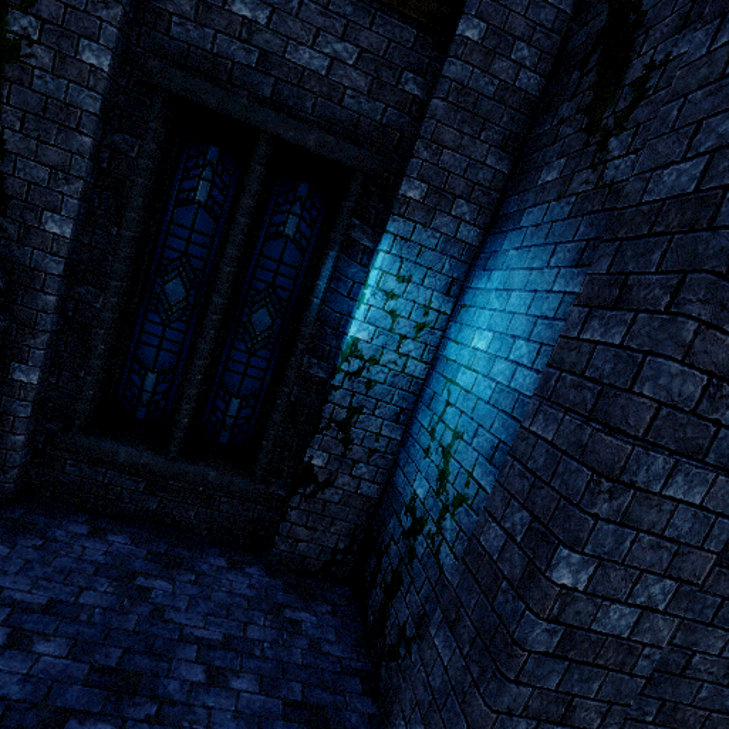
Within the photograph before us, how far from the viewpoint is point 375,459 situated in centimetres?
513

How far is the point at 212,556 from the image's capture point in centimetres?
492

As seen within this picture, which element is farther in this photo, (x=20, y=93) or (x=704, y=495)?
(x=20, y=93)

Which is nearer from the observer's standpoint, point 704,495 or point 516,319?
point 704,495

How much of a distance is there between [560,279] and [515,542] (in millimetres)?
1982

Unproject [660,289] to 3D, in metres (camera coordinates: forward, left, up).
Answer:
(2.20, -1.34, 0.34)

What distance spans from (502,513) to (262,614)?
9.69ft

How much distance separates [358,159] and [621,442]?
3719 millimetres

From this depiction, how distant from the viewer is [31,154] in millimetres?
4007

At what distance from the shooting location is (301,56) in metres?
4.54

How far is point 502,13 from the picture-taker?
14.9 feet

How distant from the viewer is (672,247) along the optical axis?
2214 mm

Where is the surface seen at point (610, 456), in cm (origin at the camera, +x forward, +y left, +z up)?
(211, -110, -42)

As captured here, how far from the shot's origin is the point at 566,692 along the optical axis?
2.29 meters

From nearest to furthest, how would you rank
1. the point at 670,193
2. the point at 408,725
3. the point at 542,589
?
1. the point at 542,589
2. the point at 670,193
3. the point at 408,725

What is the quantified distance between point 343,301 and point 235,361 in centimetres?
147

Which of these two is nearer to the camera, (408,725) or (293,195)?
(408,725)

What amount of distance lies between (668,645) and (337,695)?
2562mm

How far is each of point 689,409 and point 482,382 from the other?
2.00 metres

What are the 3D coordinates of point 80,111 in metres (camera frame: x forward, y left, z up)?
(4.02, 2.54, 2.24)

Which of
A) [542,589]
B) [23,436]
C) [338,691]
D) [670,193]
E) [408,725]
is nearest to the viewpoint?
[542,589]

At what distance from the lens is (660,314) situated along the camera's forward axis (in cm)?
214

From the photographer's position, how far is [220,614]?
13.6 ft
